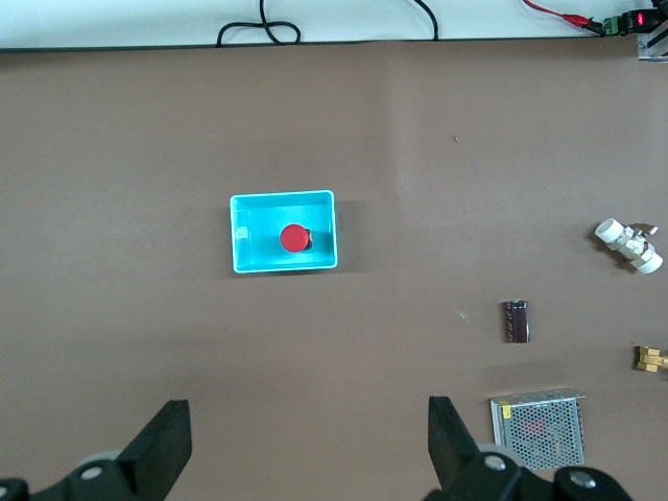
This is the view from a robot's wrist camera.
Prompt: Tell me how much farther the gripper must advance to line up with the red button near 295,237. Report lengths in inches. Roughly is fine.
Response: approximately 15 in

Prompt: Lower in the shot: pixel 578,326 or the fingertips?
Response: the fingertips

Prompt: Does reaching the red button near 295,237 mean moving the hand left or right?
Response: left

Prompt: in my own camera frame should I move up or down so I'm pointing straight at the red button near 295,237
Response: up

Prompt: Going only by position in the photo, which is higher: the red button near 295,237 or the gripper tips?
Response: the red button near 295,237

